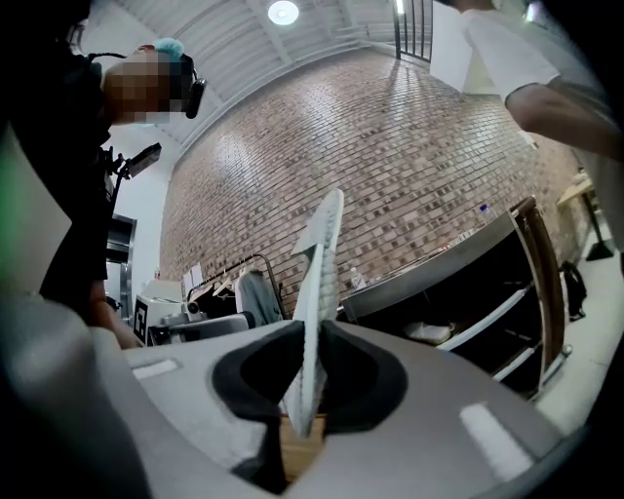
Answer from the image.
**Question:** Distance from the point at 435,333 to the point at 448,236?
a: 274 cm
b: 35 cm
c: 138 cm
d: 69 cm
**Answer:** d

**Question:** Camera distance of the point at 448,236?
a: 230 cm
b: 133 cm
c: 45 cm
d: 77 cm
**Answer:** d

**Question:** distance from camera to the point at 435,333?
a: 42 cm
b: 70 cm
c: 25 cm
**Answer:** a

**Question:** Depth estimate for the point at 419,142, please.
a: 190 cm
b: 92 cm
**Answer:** b

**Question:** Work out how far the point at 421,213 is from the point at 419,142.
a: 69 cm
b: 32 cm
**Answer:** a

